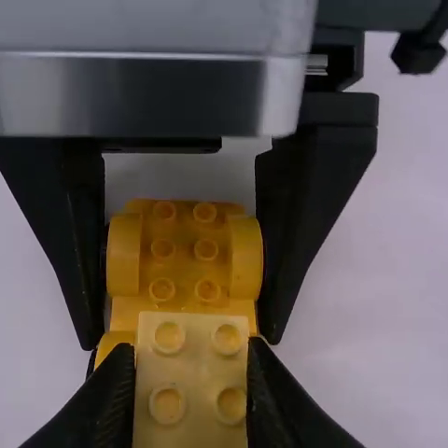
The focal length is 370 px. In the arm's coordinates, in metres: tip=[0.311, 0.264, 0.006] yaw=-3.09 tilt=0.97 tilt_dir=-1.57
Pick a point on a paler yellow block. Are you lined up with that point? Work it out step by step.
Paler yellow block: pixel (189, 383)
Spot straight below the gripper: (188, 362)
Error right in the image: about 0.001 m
Error up in the image: about -0.005 m
Image right, in the arm's axes = (cos(yaw), sin(yaw)) = (cos(-3.09), sin(-3.09)) = (-0.999, -0.052)
Image up, in the arm's axes = (-sin(yaw), cos(yaw)) = (0.052, -0.999)
Move = error right * image right + error up * image up = 0.001 * (-0.999, -0.052) + (-0.005) * (0.052, -0.999) = (-0.001, 0.005) m
Goal = tip + move = (0.311, 0.264) + (-0.001, 0.005) = (0.310, 0.269) m
Distance to move = sqrt((-0.001)^2 + 0.005^2) = 0.005 m
Lined up (within 0.02 m)? 0.005 < 0.02, so yes
